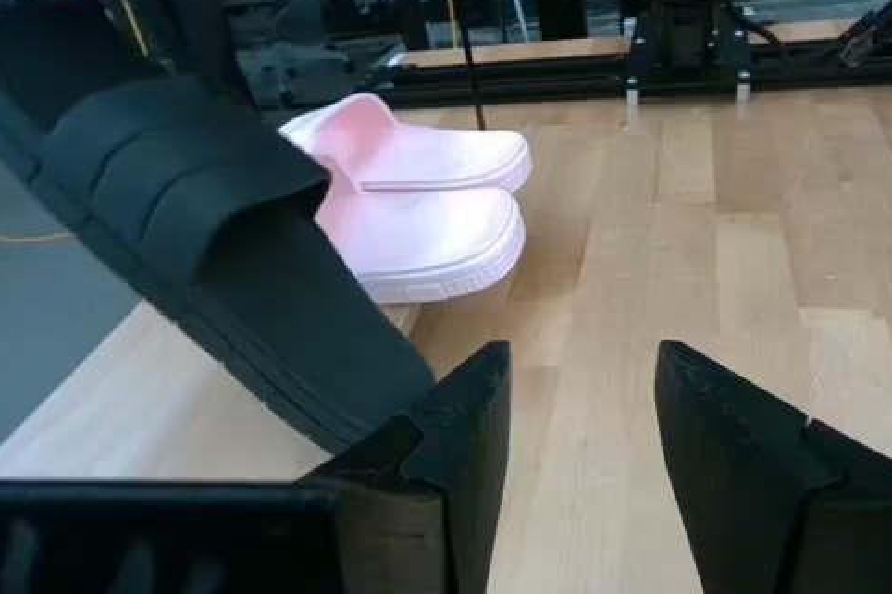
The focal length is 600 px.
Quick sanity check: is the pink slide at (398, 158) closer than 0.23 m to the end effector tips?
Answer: No.
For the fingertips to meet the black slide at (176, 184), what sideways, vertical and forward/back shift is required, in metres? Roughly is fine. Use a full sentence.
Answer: For the tool tip to get to the black slide at (176, 184), move it 0.15 m to the left, 0.01 m up and 0.13 m forward.
